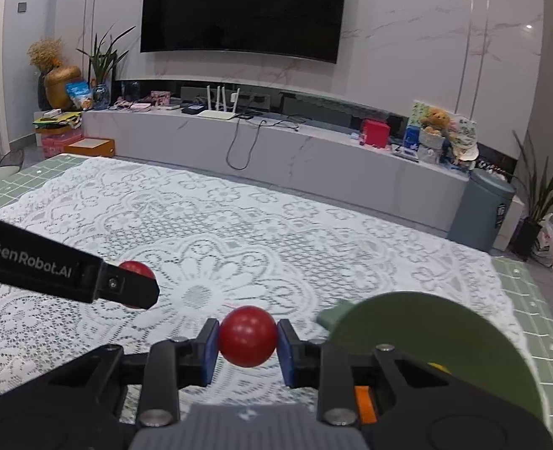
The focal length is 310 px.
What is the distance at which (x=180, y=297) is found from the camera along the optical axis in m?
0.318

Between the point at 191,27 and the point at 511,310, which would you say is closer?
the point at 511,310

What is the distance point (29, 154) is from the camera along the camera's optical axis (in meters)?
1.875

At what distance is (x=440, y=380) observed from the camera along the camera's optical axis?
0.220ft

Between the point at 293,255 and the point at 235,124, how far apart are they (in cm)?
131.9

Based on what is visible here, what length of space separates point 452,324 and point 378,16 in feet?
5.532

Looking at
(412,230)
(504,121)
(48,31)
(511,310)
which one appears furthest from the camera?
(48,31)

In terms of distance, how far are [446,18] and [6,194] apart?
6.503 ft

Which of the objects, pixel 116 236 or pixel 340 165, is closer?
pixel 116 236

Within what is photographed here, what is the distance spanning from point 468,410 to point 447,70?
184.2 centimetres

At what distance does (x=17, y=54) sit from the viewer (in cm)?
163.3

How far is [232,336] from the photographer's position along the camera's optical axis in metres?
0.126

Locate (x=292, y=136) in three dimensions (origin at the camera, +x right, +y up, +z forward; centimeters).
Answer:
(8.4, 44.5, 154.7)

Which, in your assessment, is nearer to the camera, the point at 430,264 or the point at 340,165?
the point at 430,264

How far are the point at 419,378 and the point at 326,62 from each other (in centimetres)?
176.6

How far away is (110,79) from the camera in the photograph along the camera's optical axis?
185.1cm

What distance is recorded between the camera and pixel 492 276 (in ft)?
1.467

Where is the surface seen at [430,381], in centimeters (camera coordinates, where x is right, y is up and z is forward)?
(4.3, -4.0, 7.0)

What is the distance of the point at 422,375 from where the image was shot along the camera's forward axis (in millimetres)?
73

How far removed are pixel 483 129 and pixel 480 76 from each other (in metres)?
0.307

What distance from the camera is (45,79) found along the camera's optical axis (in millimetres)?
1694

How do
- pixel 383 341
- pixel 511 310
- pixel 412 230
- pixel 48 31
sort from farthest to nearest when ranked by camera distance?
pixel 48 31 → pixel 412 230 → pixel 511 310 → pixel 383 341

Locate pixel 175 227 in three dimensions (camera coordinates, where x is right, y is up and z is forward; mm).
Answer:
(-146, -2, 441)
